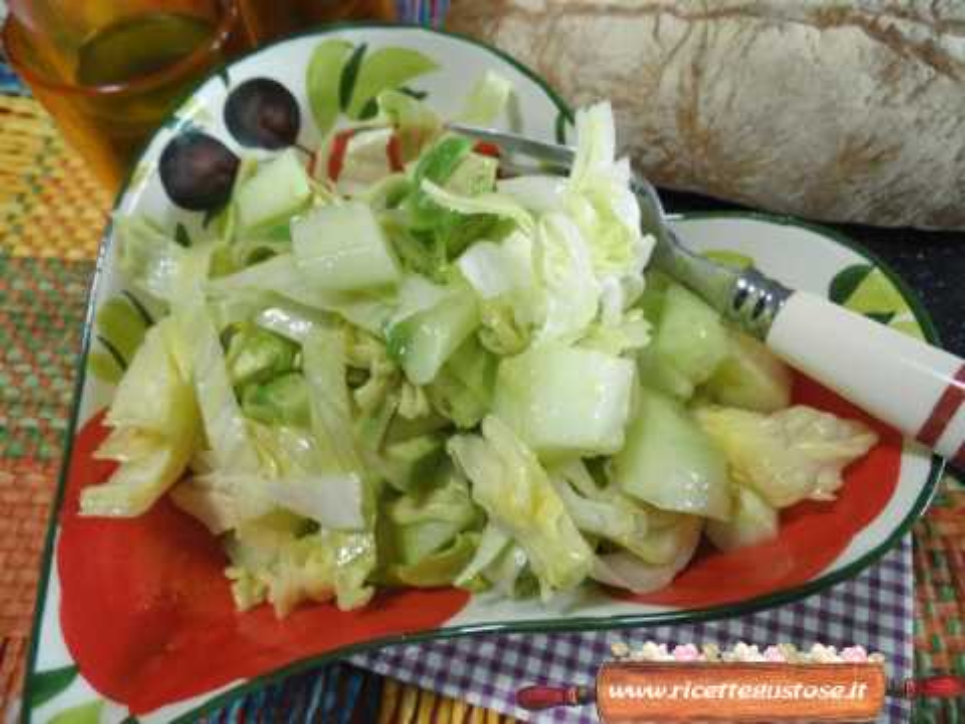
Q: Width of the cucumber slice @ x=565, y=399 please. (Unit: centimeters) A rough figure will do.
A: 3 cm
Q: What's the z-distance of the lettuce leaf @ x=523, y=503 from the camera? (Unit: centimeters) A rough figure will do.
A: 29 cm
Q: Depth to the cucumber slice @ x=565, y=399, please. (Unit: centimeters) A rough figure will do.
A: 29 cm
